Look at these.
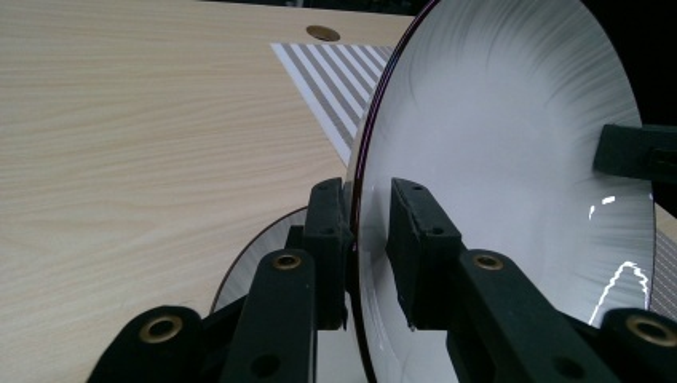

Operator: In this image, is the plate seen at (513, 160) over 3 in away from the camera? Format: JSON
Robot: {"answer": true}
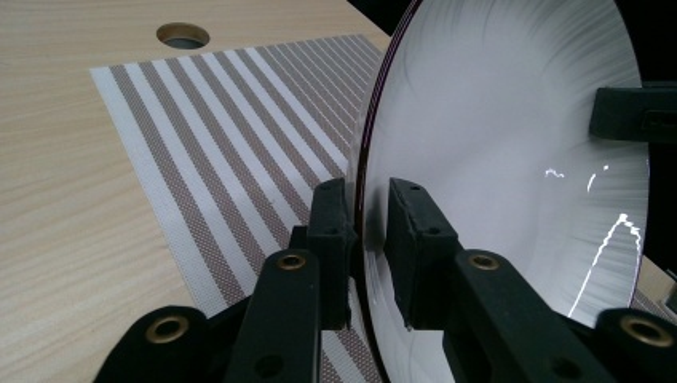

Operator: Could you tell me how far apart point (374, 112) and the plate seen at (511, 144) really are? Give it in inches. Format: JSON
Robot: {"answer_in": 3.8}
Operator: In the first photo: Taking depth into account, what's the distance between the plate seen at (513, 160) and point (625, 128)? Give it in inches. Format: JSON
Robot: {"answer_in": 2.1}
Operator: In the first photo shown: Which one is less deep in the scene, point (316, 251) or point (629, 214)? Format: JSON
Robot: {"answer": "point (316, 251)"}
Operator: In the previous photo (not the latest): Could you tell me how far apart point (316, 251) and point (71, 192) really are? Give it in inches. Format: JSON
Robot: {"answer_in": 8.9}
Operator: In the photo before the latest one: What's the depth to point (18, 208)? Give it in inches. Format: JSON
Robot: {"answer_in": 8.2}
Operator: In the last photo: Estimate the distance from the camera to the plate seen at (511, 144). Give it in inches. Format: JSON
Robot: {"answer_in": 6.2}
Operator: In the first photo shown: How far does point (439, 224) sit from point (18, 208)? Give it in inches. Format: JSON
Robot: {"answer_in": 9.9}
